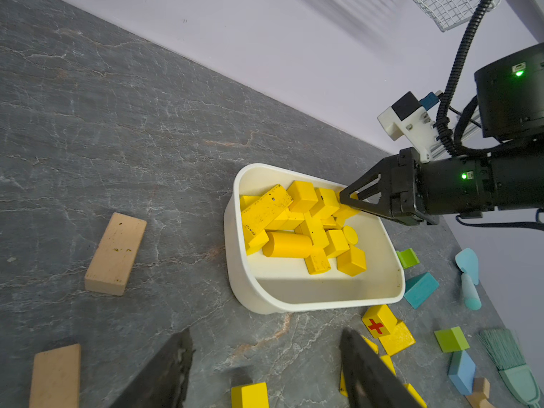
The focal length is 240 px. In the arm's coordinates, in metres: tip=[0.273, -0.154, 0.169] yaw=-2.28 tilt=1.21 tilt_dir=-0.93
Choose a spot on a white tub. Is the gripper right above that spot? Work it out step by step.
White tub: at (237, 272)
Spot straight below the gripper: (167, 383)
Error right in the picture ~ 0.037 m
Error up in the picture ~ 0.082 m
Picture right, in the arm's axes = (cos(yaw), sin(yaw)) = (cos(-2.28), sin(-2.28)) = (-0.651, -0.759)
Picture up, in the arm's axes = (-sin(yaw), cos(yaw)) = (0.759, -0.651)
Move = error right * picture right + error up * picture up = 0.037 * (-0.651, -0.759) + 0.082 * (0.759, -0.651) = (0.038, -0.081) m
Goal = tip + move = (0.273, -0.154) + (0.038, -0.081) = (0.311, -0.235) m
Distance to move = sqrt(0.038**2 + (-0.081)**2) = 0.089 m
Lined up (within 0.02 m)? 0.089 >= 0.02, so no
